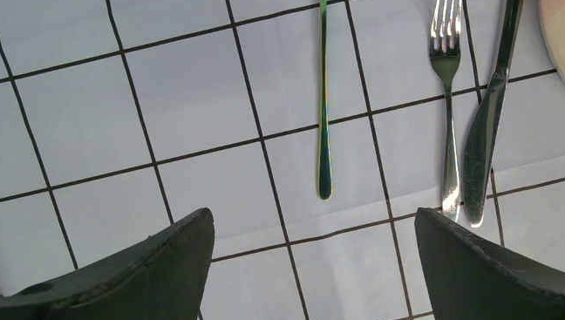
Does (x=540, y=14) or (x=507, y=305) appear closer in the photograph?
(x=507, y=305)

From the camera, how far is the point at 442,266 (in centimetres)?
11.2

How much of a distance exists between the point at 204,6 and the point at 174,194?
13.8cm

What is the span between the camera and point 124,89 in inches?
11.14

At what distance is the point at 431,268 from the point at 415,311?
0.627 ft

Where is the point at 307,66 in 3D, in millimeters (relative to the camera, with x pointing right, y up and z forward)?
(19, 67, 271)

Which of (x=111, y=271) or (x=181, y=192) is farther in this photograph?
(x=181, y=192)

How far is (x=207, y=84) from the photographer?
278mm

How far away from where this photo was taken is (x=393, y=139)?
27.3cm

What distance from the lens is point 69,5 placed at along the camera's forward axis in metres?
0.279

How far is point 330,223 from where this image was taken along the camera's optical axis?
28.4 cm

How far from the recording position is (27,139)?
293 mm

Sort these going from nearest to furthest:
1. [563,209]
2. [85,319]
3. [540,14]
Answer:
[85,319]
[540,14]
[563,209]

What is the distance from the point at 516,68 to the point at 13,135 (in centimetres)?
37.2

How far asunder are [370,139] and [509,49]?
0.391ft

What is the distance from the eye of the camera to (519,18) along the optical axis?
0.255 meters

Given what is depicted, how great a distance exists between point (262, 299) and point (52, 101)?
214 mm

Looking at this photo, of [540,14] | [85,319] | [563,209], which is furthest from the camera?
[563,209]

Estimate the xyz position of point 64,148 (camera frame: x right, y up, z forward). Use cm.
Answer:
(-15.9, 0.8, 29.2)

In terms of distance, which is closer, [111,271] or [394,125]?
[111,271]

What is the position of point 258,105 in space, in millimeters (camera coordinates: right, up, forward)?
(-17, 39, 277)

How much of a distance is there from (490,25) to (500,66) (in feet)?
0.099

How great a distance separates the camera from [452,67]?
262 mm
